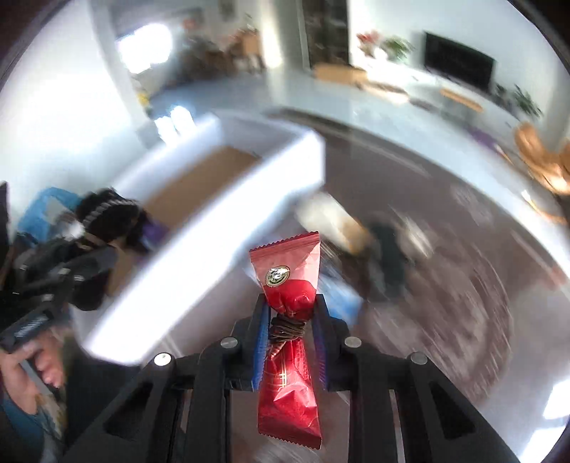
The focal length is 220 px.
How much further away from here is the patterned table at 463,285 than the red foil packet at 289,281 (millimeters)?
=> 154
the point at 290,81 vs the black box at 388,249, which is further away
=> point at 290,81
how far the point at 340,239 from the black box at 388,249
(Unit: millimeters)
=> 70
